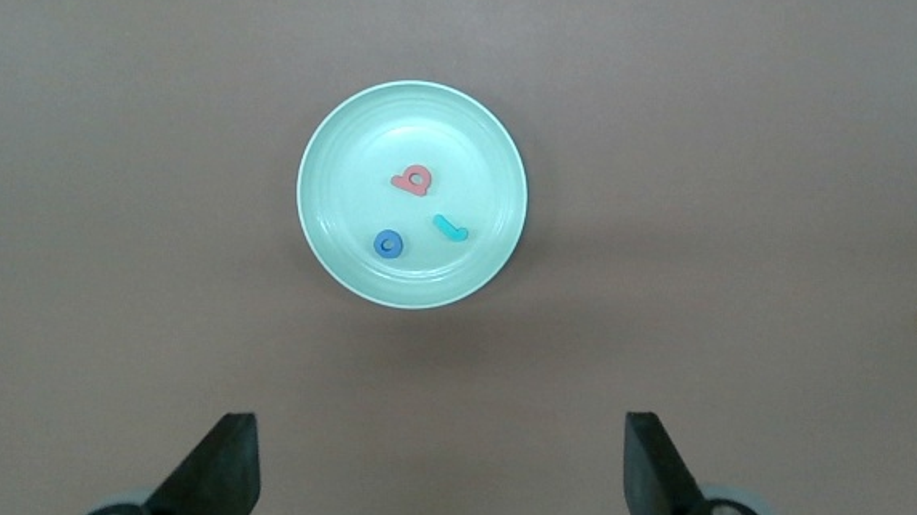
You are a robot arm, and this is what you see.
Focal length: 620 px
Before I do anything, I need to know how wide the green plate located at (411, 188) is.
Something like 19.5 cm.
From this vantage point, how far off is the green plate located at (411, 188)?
Estimated at 54.9 cm.
